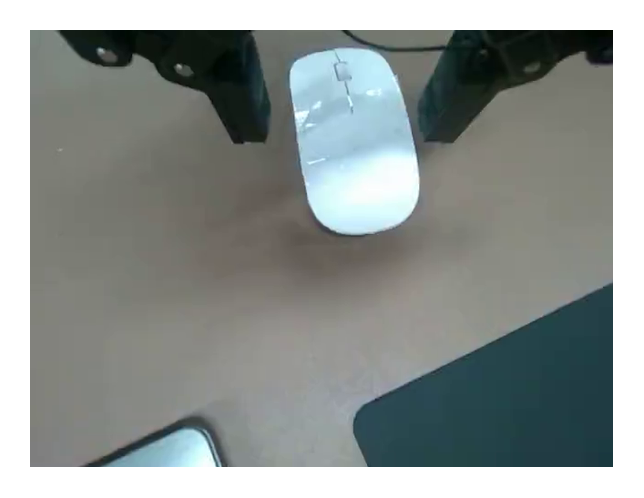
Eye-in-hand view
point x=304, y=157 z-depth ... 17.5 centimetres
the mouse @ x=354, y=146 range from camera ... 17.6 centimetres
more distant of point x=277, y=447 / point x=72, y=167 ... Point x=72, y=167
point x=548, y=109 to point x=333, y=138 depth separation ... 3.0 centimetres
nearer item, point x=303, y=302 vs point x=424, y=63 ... Point x=303, y=302
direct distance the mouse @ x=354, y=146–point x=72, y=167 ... 15.3 centimetres
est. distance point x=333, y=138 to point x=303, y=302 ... 8.3 centimetres
